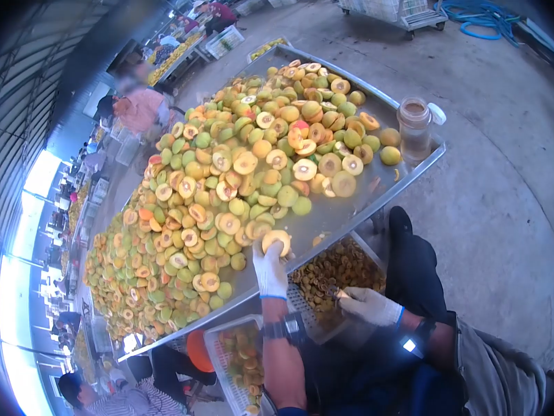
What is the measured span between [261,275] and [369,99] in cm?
66.7

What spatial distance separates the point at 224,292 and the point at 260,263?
303 mm

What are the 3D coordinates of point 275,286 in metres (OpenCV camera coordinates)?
(-0.003, 0.167, 0.434)

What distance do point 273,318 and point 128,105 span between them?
68.20 inches

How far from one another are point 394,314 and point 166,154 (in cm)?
82.7

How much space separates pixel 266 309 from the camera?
1.368 ft

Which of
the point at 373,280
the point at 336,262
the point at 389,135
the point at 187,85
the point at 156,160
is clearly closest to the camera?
the point at 389,135

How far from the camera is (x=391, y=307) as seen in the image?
355 mm

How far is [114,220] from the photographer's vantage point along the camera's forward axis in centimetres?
131.7

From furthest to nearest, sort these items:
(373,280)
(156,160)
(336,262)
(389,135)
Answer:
1. (336,262)
2. (373,280)
3. (156,160)
4. (389,135)

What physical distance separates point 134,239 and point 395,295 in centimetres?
93.5

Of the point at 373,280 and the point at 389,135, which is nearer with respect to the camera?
the point at 389,135

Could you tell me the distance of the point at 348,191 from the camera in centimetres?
56.4

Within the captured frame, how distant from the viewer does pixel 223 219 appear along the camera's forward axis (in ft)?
2.186

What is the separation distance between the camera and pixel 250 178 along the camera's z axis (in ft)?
2.101

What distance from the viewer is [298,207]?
2.067ft

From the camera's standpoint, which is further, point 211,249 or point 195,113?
point 195,113

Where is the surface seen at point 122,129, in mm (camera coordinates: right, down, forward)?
(-2904, -1480, 3028)

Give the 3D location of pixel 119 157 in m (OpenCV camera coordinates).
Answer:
(-3.105, -1.002, 3.263)

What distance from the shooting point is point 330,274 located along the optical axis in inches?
34.16

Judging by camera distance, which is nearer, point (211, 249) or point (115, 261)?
point (211, 249)

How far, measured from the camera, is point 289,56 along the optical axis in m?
0.988

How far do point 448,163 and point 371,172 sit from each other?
633 millimetres
